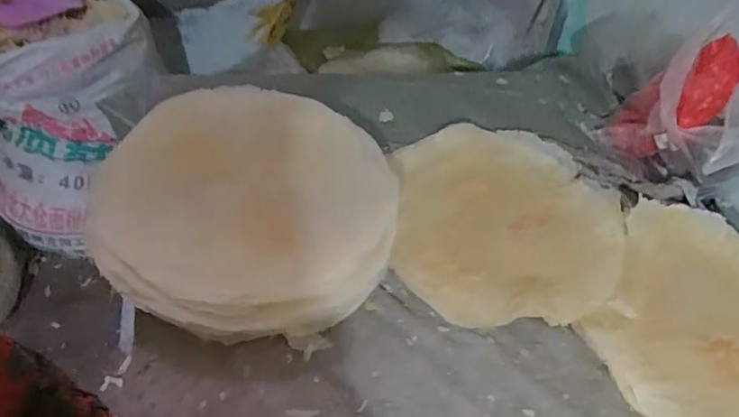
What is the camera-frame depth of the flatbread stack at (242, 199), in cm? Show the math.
Edge pixels: (86, 213), (397, 213)
Real size across the view ≈ 43.5 cm
Size in pixels = 397 − 86 = 311 px
Focal length ≈ 500 px
Distance = focal length × real size / size in pixels = 500 × 43.5 / 311 = 69.9 cm
